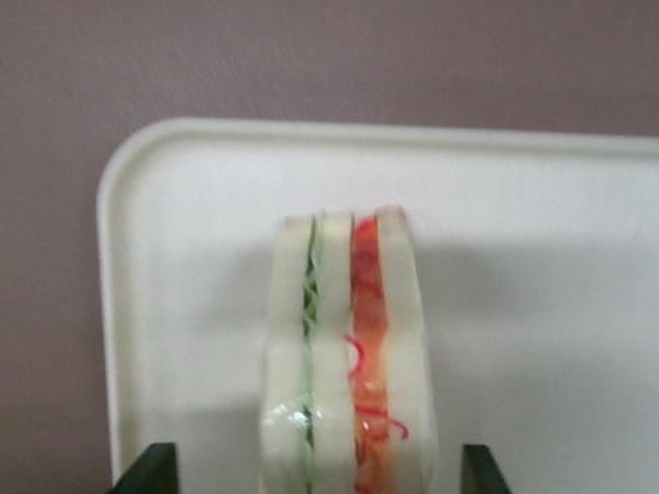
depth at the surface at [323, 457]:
13 centimetres.
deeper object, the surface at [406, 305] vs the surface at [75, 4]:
The surface at [75, 4].
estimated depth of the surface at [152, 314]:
22 centimetres.
